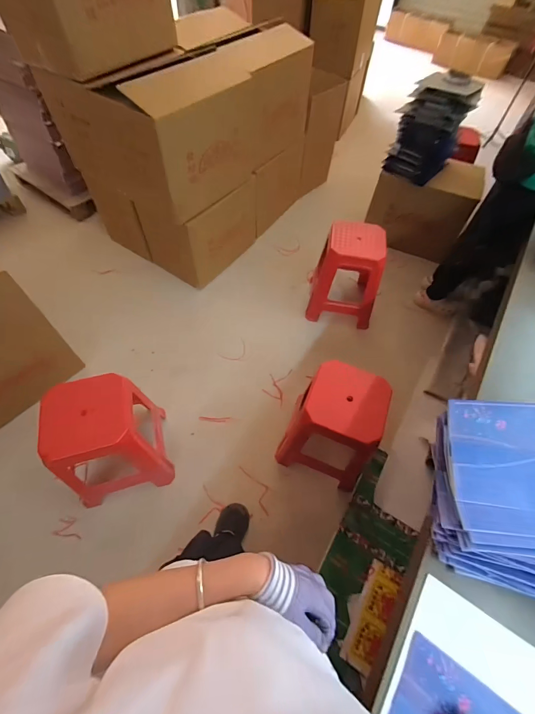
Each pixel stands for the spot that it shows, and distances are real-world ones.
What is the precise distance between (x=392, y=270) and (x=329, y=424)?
155.3 centimetres

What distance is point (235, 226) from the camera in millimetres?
2097

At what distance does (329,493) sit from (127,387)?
3.074ft

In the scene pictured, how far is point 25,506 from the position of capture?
60.10 inches

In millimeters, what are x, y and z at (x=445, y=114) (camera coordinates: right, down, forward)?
(1028, -1401, 1846)

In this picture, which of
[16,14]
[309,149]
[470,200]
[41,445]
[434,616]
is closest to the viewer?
[434,616]

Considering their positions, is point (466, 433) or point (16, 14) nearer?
point (466, 433)

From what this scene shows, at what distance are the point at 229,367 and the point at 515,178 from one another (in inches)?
69.41

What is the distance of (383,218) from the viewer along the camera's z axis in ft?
7.816

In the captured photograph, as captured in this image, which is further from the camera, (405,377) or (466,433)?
(405,377)

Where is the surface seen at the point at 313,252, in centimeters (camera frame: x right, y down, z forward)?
(33.4, -76.1, 231.8)

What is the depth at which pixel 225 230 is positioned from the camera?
201.9 centimetres

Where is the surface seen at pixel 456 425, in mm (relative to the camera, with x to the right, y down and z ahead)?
(390, 141, 659)

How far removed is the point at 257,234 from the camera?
7.842ft

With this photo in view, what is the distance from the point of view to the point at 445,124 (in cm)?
188.3

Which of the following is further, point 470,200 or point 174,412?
point 470,200

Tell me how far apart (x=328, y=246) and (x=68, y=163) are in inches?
76.56

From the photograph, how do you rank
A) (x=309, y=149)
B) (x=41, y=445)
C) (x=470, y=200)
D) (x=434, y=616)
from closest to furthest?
(x=434, y=616) < (x=41, y=445) < (x=470, y=200) < (x=309, y=149)

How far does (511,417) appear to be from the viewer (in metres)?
0.644

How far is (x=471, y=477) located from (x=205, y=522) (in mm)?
1097

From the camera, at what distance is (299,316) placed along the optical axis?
6.677 ft

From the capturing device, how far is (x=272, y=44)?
5.329 ft

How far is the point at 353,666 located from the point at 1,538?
1597mm
